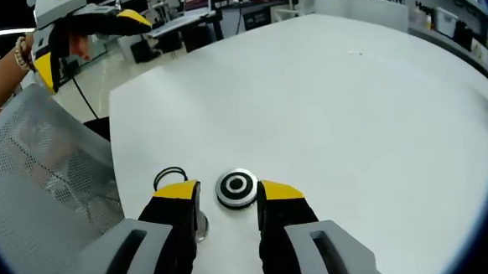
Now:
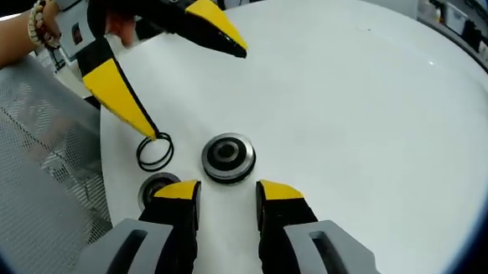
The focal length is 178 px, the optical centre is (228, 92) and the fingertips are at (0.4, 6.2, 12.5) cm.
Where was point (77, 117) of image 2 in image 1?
[80, 143]
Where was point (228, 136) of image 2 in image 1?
[237, 170]
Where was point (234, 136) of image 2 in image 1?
[242, 170]
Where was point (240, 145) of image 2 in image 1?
[247, 178]
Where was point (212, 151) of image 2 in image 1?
[224, 183]
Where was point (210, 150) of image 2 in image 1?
[222, 182]
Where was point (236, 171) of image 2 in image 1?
[244, 199]
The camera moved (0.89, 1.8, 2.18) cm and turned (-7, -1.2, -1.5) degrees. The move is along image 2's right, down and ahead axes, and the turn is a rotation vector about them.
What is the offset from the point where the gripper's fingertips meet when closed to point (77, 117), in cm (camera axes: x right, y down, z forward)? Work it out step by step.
Same point in image 1: (80, 143)
Lens distortion: too large to triangulate
Estimated depth ≈ 19.9 cm
Right of the camera ≈ -23.4 cm
Down from the camera ≈ 3.9 cm
Offset = (right, down, depth) - fingertips = (-23.4, 3.9, 19.9) - (0.4, 6.2, 12.5) = (-23.8, -2.3, 7.4) cm
Would closing now pinch that exact spot? no
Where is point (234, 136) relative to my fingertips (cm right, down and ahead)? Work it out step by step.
Same point in image 1: (242, 170)
Lens distortion: too large to triangulate
Estimated depth ≈ 14.1 cm
Right of the camera = (x - centre x) · depth / focal length = (234 - 228) · 14.1 / 178 = 0.5 cm
Down from the camera = (y - centre y) · depth / focal length = (136 - 92) · 14.1 / 178 = 3.5 cm
Offset = (right, down, depth) - fingertips = (0.5, 3.5, 14.1) - (0.4, 6.2, 12.5) = (0.1, -2.7, 1.6) cm
Would closing now pinch that exact spot? no
